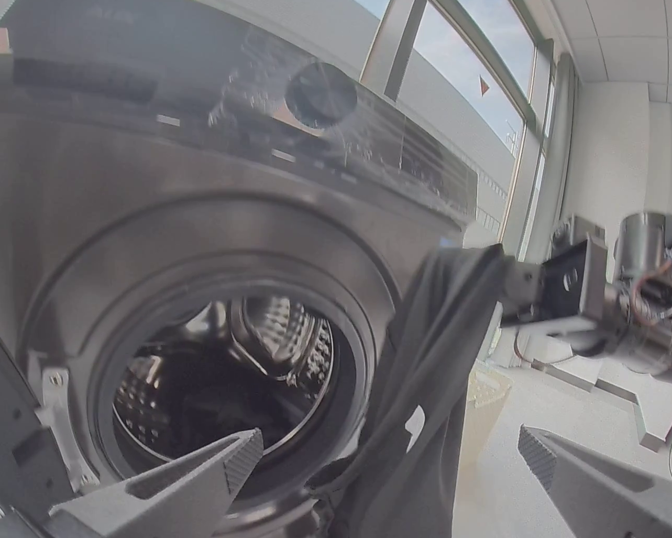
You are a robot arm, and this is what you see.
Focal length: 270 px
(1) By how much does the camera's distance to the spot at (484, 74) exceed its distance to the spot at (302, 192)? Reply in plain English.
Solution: The spot at (484, 74) sits deeper in the scene than the spot at (302, 192), by 106.5 centimeters.
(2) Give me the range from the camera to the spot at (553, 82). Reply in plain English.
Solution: The range from the camera to the spot at (553, 82) is 169.1 centimeters.
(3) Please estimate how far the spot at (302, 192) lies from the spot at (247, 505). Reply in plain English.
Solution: From the spot at (302, 192) to the spot at (247, 505) it is 39.1 centimeters.
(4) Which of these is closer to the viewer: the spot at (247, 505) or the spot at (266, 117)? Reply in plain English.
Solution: Of the spot at (266, 117) and the spot at (247, 505), the one nearer the lens is the spot at (266, 117).
